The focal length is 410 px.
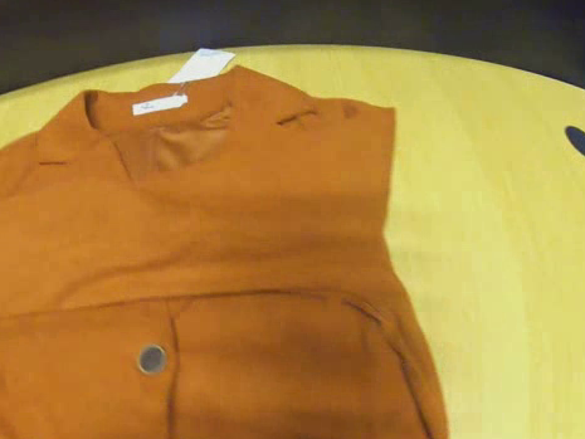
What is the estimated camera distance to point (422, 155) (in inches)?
14.24

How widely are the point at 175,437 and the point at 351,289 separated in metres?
0.16

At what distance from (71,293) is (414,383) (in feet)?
0.83

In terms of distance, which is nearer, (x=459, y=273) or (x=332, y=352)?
(x=332, y=352)

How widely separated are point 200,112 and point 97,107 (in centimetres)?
11.8

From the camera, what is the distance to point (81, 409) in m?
0.22

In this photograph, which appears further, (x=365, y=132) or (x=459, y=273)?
(x=365, y=132)

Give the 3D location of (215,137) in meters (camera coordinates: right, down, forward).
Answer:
(-0.064, -0.085, 0.358)

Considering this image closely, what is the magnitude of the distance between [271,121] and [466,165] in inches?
7.25

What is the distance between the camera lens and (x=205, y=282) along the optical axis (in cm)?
26.0

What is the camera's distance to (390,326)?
0.26 meters

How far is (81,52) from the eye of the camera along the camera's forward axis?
0.42 meters

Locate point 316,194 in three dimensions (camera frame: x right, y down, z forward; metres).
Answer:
(0.019, -0.022, 0.306)

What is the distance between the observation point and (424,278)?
29.2 centimetres

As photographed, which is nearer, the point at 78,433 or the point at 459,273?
the point at 78,433

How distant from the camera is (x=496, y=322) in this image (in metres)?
0.27

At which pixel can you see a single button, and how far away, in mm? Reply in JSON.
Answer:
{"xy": [152, 360], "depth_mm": 234}

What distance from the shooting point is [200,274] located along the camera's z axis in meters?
0.26
